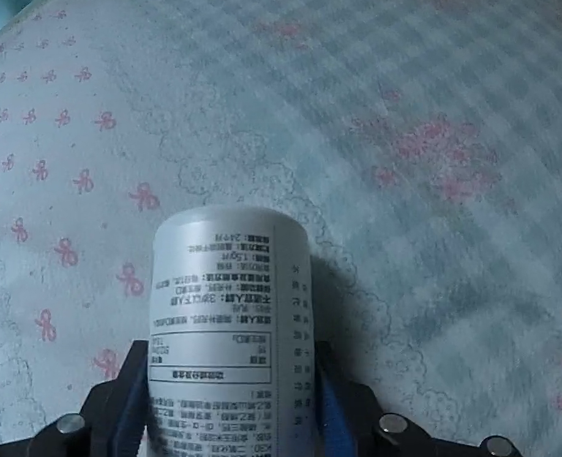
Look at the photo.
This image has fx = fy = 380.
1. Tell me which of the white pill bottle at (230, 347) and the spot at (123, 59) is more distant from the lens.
The spot at (123, 59), I'd say.
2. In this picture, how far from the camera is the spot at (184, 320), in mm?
I'd say 85 mm.
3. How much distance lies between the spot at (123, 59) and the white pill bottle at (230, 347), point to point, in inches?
That's roughly 7.4 in.
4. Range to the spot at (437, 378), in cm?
Estimated at 10.5 cm.
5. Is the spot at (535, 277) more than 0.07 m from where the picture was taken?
Yes.
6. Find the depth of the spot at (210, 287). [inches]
The camera is 3.4 in from the spot at (210, 287).
